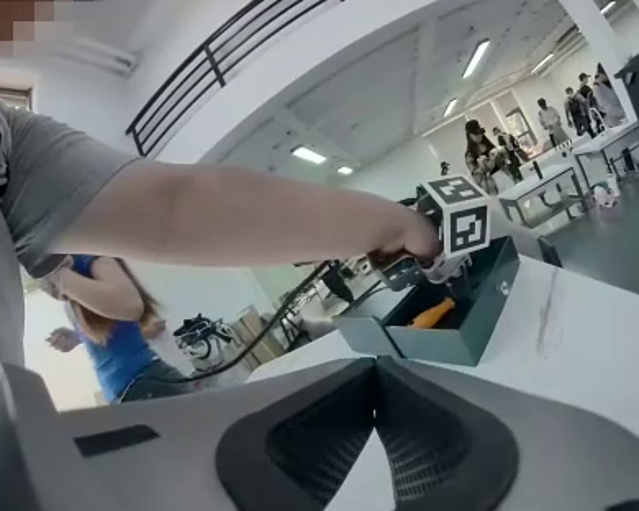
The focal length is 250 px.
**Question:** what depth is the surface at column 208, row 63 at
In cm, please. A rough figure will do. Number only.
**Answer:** 234

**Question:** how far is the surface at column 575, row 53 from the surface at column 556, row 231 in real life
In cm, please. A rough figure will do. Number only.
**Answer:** 551

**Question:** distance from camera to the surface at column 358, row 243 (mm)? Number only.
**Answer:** 275

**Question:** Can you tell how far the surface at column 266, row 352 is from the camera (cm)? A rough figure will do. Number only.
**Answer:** 292

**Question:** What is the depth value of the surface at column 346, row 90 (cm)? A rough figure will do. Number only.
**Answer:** 289

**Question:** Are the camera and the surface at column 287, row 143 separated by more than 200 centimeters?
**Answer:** yes

